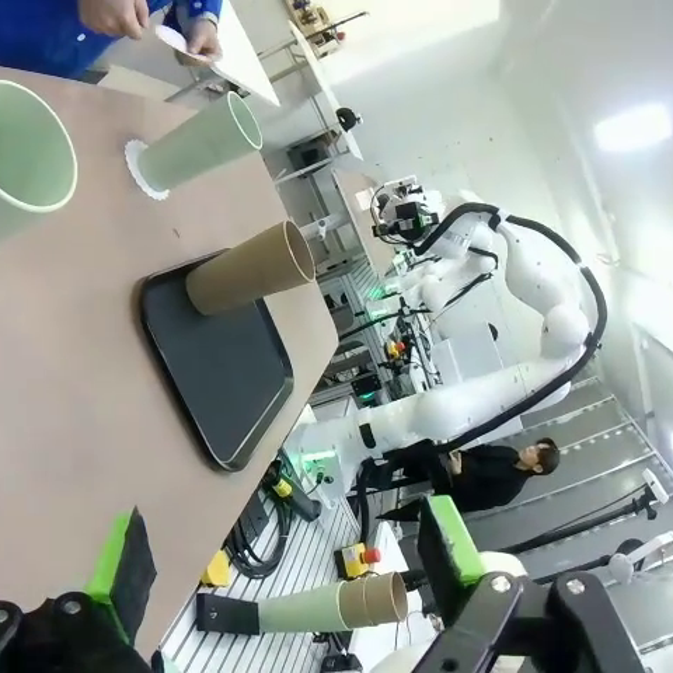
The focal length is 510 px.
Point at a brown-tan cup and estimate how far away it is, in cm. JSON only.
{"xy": [269, 265], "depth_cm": 60.2}
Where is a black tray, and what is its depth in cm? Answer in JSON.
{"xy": [226, 363], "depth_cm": 69.0}
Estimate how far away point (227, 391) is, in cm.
66.5
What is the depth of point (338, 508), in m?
1.267
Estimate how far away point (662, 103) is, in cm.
227.0
